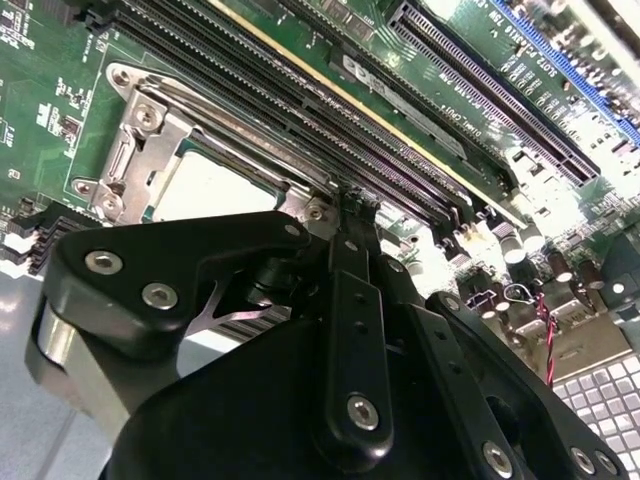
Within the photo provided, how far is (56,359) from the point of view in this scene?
0.07 meters

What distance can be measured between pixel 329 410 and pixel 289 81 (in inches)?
3.90

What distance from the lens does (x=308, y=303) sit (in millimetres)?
107

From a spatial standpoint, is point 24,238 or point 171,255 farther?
point 24,238

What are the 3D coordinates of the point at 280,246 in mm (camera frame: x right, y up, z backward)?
(-10, -3, -106)

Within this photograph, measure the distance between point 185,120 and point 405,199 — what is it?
0.08 metres

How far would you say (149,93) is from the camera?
12.8cm

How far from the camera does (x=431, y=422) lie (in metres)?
0.07

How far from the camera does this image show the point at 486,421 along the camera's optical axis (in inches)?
2.82

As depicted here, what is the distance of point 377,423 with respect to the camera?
64 mm

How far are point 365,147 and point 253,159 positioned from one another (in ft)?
0.13

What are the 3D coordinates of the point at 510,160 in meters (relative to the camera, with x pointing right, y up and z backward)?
(0.069, 0.028, -0.142)

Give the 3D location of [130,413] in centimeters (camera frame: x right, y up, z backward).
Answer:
(-3.0, -2.8, -6.2)

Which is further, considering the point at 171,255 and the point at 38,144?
the point at 38,144

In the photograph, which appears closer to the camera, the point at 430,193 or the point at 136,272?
the point at 136,272

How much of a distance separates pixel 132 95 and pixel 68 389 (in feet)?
0.30

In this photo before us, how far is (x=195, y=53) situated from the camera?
11.9 centimetres

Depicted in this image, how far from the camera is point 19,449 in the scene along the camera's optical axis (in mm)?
152

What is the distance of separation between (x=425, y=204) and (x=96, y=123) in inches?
4.96

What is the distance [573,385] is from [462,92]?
0.13 meters

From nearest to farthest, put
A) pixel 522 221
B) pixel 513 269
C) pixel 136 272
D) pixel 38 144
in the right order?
1. pixel 136 272
2. pixel 522 221
3. pixel 38 144
4. pixel 513 269

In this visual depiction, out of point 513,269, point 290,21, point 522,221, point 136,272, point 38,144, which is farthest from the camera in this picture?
point 513,269

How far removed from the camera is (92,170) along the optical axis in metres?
0.16
